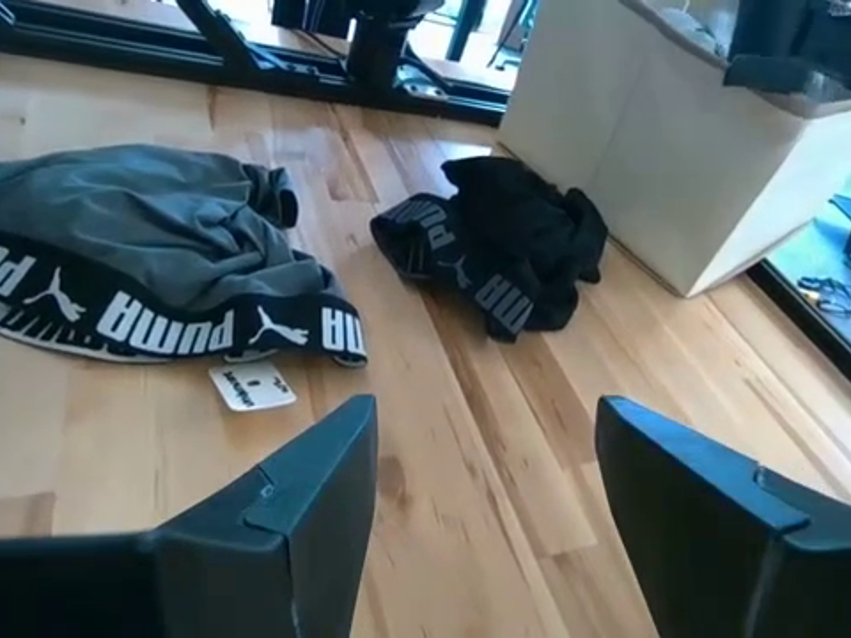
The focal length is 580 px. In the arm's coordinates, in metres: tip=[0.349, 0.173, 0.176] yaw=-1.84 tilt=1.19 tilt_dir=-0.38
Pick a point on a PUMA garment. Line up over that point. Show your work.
PUMA garment: at (105, 250)
Going straight down, the gripper lands: below the image
Error right in the image ~ -0.162 m
Error up in the image ~ 0.186 m
Image right, in the arm's axes = (cos(yaw), sin(yaw)) = (cos(-1.84), sin(-1.84)) = (-0.266, -0.964)
Image up, in the arm's axes = (-sin(yaw), cos(yaw)) = (0.964, -0.266)
Move = error right * image right + error up * image up = -0.162 * (-0.266, -0.964) + 0.186 * (0.964, -0.266) = (0.222, 0.107) m
New position = tip + move = (0.349, 0.173) + (0.222, 0.107) = (0.571, 0.280) m
Length of the move = sqrt(0.222**2 + 0.107**2) = 0.246 m
Lined up already (within 0.02 m)? 0.246 >= 0.02, so no
